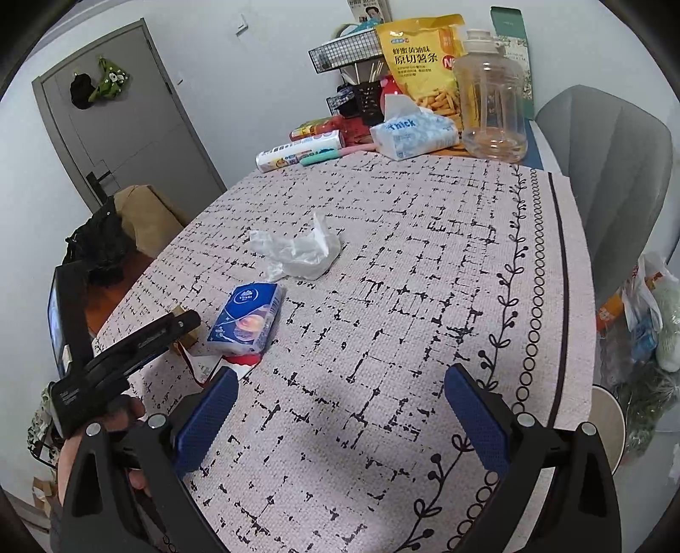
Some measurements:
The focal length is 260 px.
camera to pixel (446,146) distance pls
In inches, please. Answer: 15.2 in.
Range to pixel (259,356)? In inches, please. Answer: Looks like 8.5 in.
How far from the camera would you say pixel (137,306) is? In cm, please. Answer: Roughly 35.6 cm.
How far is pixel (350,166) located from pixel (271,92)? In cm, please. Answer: The distance is about 91.8 cm.
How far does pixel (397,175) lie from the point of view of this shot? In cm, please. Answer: Roughly 36.3 cm.
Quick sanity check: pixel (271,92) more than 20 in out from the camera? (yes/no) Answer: Yes
